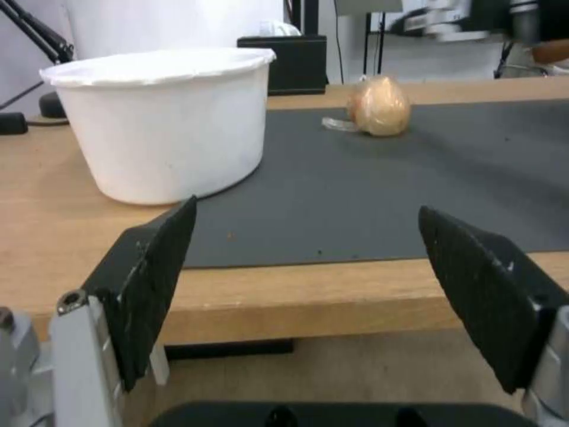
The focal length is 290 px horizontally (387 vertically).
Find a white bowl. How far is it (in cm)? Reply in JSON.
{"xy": [166, 122], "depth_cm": 23.4}
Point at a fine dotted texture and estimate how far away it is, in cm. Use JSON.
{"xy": [331, 196], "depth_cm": 27.8}
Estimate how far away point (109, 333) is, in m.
0.075
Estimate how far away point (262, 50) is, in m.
0.355
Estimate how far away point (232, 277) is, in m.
0.200
